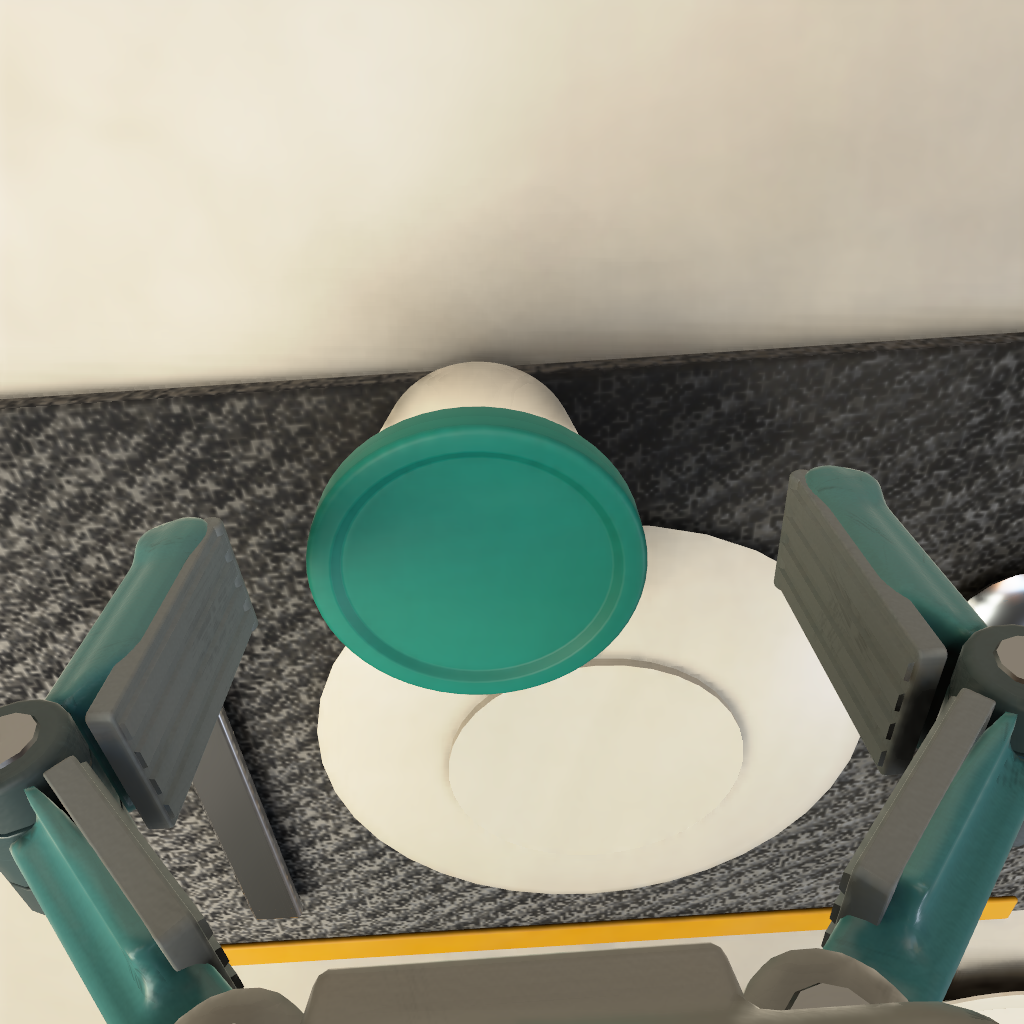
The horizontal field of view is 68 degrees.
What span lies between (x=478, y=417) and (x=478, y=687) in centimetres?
6.7

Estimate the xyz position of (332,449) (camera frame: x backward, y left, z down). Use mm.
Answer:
(-201, 48, -17)

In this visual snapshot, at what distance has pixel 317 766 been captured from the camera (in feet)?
0.90

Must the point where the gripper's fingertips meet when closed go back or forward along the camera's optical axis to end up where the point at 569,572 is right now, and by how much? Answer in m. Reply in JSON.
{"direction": "forward", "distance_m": 0.022}

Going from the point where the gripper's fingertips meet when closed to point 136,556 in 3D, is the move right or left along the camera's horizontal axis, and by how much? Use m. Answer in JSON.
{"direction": "left", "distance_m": 0.060}

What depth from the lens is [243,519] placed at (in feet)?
0.70

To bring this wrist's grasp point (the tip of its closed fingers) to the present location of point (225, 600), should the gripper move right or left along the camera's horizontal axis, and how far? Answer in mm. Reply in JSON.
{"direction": "left", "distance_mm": 48}

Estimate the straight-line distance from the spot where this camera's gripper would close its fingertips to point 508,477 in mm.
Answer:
16

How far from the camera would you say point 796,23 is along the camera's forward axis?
0.517 ft

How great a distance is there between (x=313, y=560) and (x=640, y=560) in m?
0.07

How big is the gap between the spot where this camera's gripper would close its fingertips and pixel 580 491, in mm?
20

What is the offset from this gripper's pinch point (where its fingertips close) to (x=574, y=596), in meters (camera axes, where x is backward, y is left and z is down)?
(-0.026, -0.014, 0.012)

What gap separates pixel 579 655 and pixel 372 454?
66 millimetres

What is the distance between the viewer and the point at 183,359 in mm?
195

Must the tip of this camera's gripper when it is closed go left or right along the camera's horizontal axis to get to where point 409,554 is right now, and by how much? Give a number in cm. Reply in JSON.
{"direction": "left", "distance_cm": 2.0}

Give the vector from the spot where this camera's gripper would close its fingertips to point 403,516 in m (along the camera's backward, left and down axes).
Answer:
(-0.013, 0.021, -0.005)

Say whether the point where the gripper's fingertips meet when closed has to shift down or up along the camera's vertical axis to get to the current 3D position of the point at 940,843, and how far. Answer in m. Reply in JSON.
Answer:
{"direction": "down", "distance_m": 0.025}

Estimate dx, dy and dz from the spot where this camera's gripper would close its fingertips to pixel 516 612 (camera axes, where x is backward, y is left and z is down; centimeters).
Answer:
(-2.8, -0.1, 1.5)

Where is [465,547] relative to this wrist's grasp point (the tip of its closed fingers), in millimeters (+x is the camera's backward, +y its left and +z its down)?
(-18, 9, 1)

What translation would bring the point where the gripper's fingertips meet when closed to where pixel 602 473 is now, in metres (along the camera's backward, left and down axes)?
(-0.007, -0.018, -0.014)
